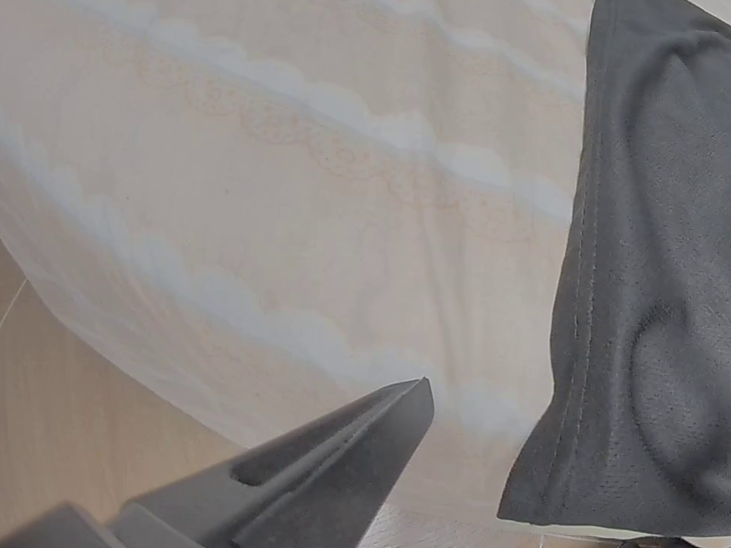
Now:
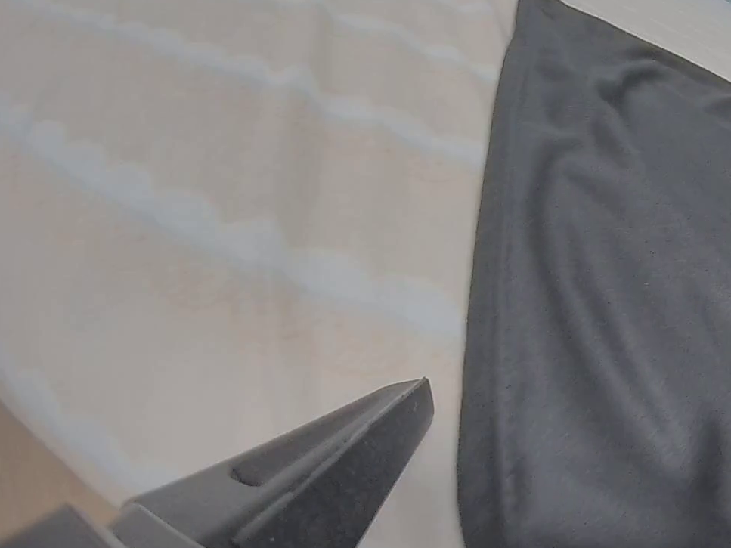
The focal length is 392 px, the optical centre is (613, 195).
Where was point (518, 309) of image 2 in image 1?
[625, 208]
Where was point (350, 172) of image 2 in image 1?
[480, 89]
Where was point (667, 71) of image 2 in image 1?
[729, 43]
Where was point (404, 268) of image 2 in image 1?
[531, 167]
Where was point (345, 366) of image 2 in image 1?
[486, 235]
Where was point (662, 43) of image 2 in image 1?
[723, 18]
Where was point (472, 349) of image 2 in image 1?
[590, 232]
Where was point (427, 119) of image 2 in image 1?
[537, 56]
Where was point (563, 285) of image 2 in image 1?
[658, 195]
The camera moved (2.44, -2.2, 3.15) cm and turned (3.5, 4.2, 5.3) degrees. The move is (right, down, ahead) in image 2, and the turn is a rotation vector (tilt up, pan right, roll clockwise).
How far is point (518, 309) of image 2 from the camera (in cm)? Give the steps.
Match in image 1: (625, 208)
Lens distortion: small
With the camera's turn undone = (625, 208) rotated by (-3.5, -4.2, -5.3) degrees = (599, 232)
Shift in x = 599 - 518 = 81 px
Pixels from centre = 599 - 613 = -14 px
Depth = (focal length × move right - pixels from centre × move ahead) / shift = (392 × 2.44 - (-14) × 3.15) / 81 = (956.48 - (-44.1)) / 81 = 1000.58 / 81 = 12.4 cm
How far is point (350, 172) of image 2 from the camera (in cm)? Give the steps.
Match in image 1: (480, 89)
Lens distortion: too large to triangulate
Estimated depth ≈ 13.0 cm
